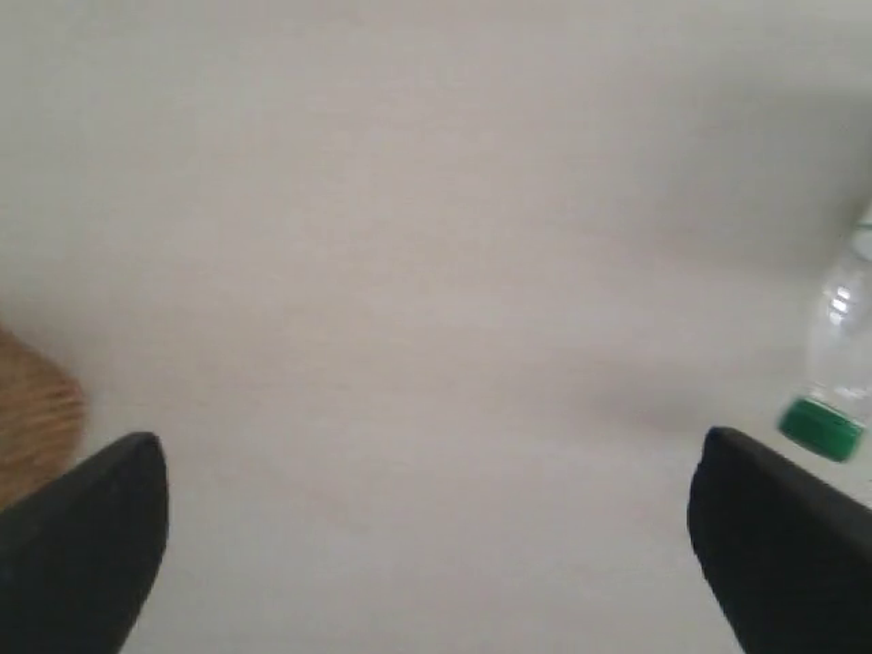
What's the distance from my viewpoint to the bottle at (834,375)? Answer in cm. Roughly is fine.
33 centimeters.

left or right to line up w/ the bottle at (834,375)?
Right.

